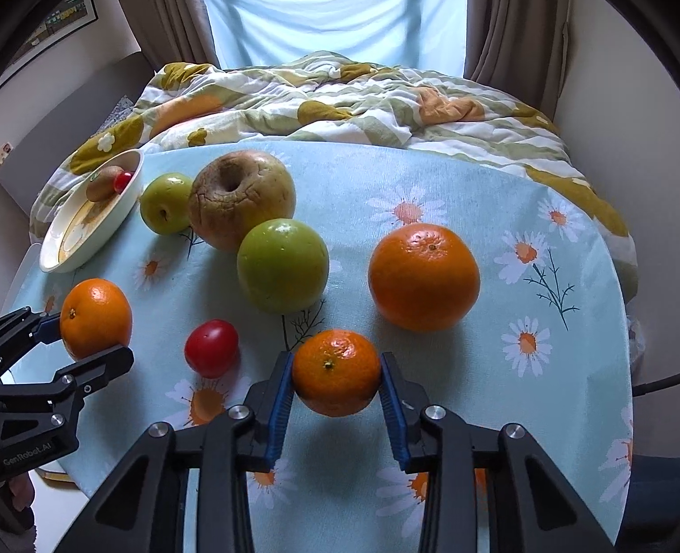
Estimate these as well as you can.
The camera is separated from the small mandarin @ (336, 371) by 9.5 centimeters.
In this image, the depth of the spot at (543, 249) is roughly 17.6 centimeters.
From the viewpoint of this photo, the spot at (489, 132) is 58.3 centimeters away.
